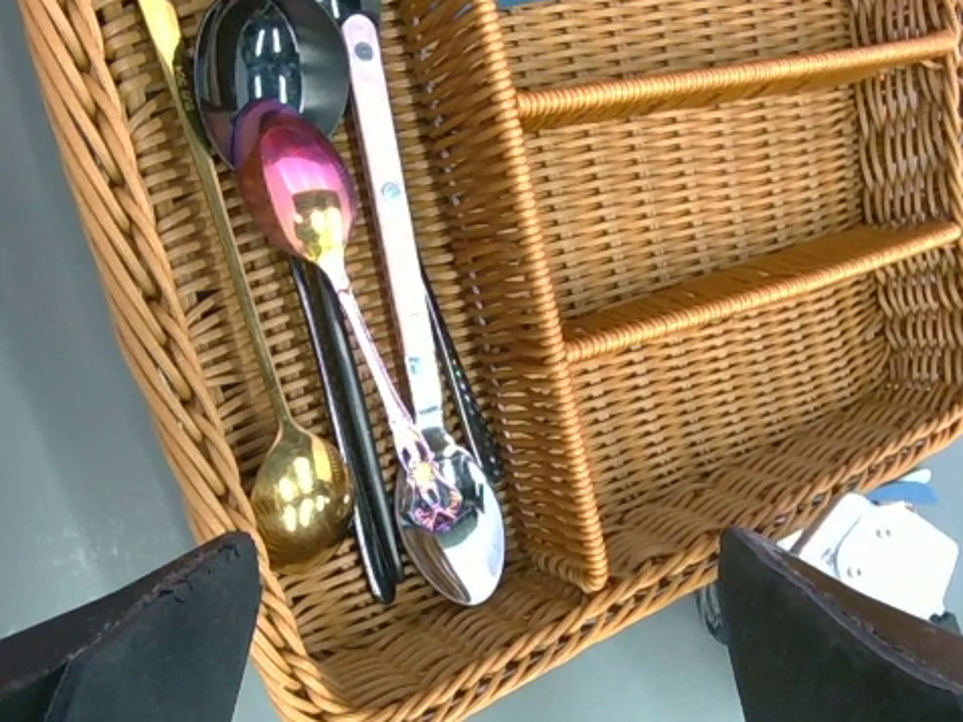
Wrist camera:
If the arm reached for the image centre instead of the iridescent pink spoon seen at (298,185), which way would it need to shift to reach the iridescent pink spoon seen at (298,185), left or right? Left
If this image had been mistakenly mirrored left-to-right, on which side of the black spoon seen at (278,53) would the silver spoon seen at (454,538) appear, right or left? Left
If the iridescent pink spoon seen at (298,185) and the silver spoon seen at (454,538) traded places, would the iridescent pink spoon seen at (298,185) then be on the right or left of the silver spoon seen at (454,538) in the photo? Right
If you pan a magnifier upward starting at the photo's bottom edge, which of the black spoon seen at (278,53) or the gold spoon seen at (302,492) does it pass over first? The gold spoon
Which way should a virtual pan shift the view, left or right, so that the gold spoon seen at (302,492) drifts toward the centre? Left
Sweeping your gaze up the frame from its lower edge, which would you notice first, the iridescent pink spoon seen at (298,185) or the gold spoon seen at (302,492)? The gold spoon
